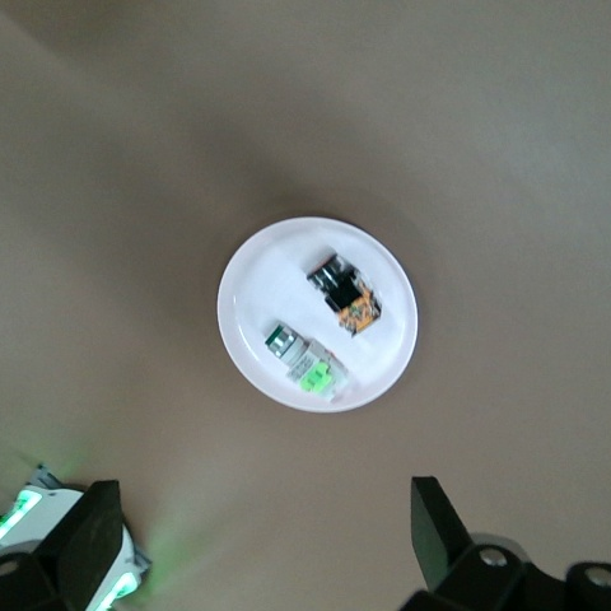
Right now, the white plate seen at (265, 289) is 30.8 centimeters from the gripper tips.
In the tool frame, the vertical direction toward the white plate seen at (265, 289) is up.
